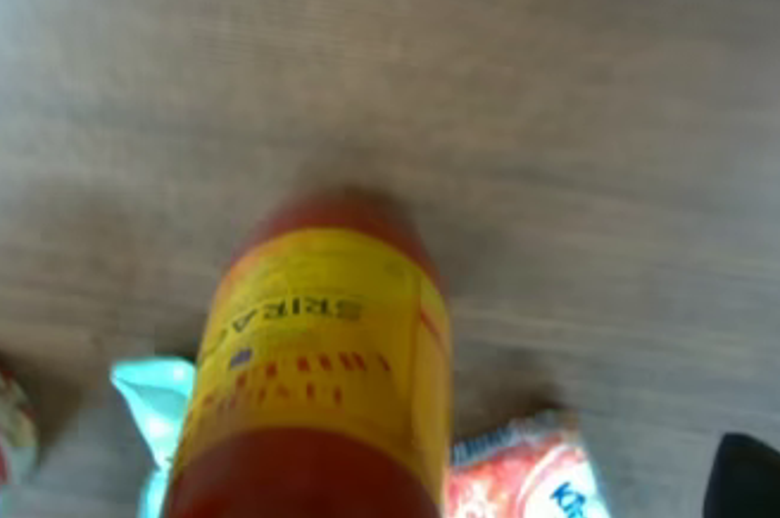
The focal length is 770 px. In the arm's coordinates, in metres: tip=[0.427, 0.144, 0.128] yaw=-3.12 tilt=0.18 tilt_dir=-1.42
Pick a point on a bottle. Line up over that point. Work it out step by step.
Bottle: pixel (307, 417)
Spot straight below the gripper: (346, 269)
Offset right in the image ≈ -0.005 m
Offset up in the image ≈ -0.010 m
Image right, in the arm's axes = (cos(yaw), sin(yaw)) = (cos(-3.12), sin(-3.12)) = (-1.000, -0.022)
Image up, in the arm's axes = (-sin(yaw), cos(yaw)) = (0.022, -1.000)
Move = offset right × image right + offset up × image up = -0.005 × (-1.000, -0.022) + (-0.010) × (0.022, -1.000) = (0.005, 0.010) m
New position = tip + move = (0.427, 0.144) + (0.005, 0.010) = (0.432, 0.154) m
Distance to move = √(0.005² + 0.010²) = 0.011 m
Lined up to begin with (within 0.02 m)? 0.011 < 0.02, so yes
